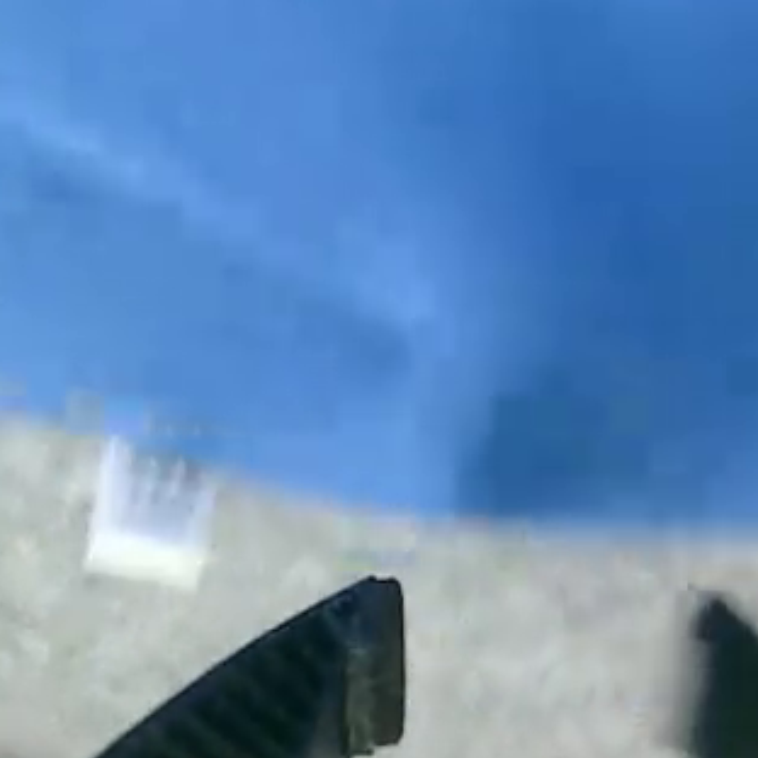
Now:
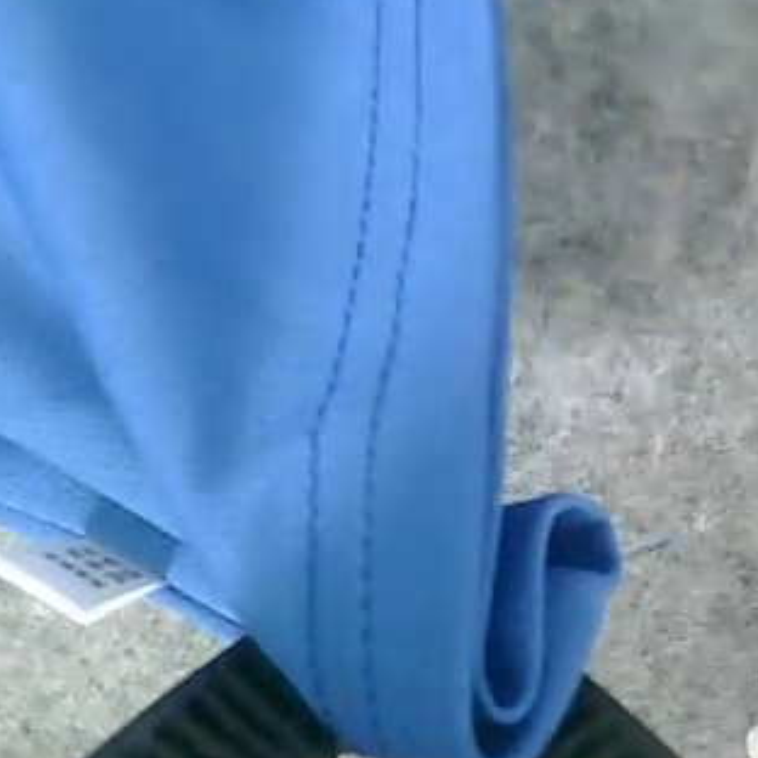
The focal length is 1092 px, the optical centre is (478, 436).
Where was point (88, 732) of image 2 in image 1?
out of view
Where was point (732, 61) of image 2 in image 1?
out of view
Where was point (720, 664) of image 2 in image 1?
out of view
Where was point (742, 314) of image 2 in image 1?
out of view
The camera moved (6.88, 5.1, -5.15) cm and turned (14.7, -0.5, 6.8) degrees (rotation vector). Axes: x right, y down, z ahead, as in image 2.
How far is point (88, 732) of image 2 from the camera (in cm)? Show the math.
In image 1: out of view, so can't triangulate
Estimated depth ≈ 23.6 cm
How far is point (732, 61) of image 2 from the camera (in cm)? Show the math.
In image 1: out of view, so can't triangulate
Estimated depth ≈ 16.0 cm
